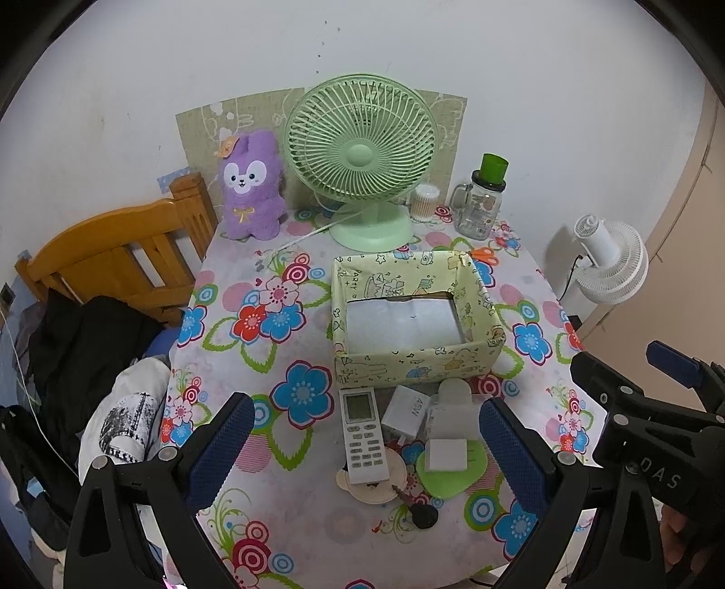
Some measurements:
Input: Would you mind estimating how wide the white square charger at (x=407, y=410) is?
Output: 4.6 centimetres.
Input: need distance the pale yellow patterned cardboard box at (x=415, y=363) to the green leaf-shaped coaster at (x=447, y=476)
Output: 14.9 centimetres.
